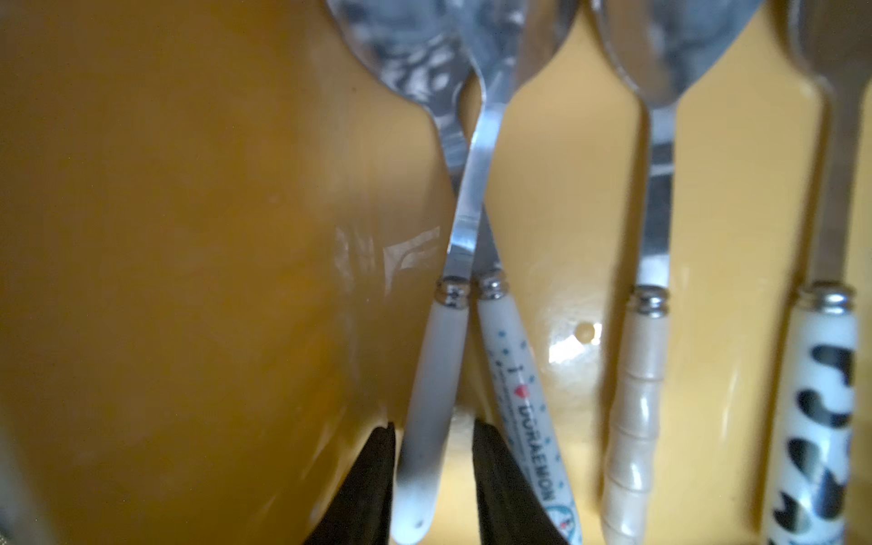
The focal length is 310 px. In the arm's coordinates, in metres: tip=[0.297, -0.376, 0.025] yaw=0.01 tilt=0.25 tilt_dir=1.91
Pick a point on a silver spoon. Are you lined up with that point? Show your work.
Silver spoon: pixel (664, 38)
Going straight down, the gripper lands at: (428, 437)
Error right in the picture ≈ 0.051 m
Error up in the picture ≈ 0.100 m
Picture right, in the arm's axes = (cos(yaw), sin(yaw)) = (cos(0.01), sin(0.01)) = (1.000, 0.010)
Picture up, in the arm's axes = (-sin(yaw), cos(yaw)) = (-0.010, 1.000)
Move = error right × picture right + error up × picture up = 0.051 × (1.000, 0.010) + 0.100 × (-0.010, 1.000) = (0.050, 0.101) m
Target = tip + move = (0.297, -0.376) + (0.050, 0.101) = (0.347, -0.275) m
Length of the move = √(0.050² + 0.101²) = 0.113 m
Lined up (within 0.02 m)? 0.113 ≥ 0.02, so no
